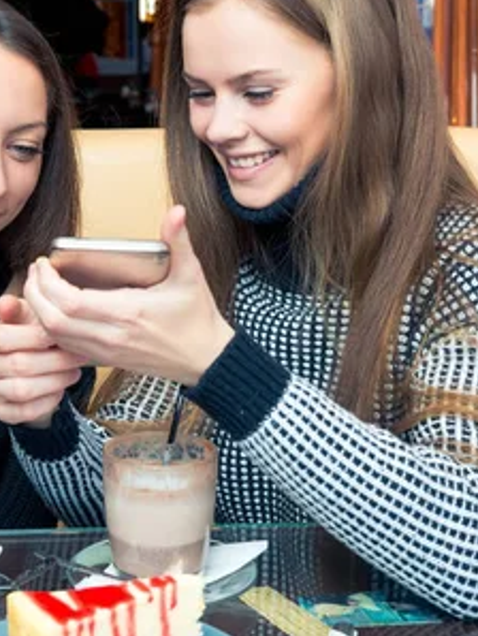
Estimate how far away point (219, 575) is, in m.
1.137
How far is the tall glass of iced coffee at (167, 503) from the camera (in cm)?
109.2
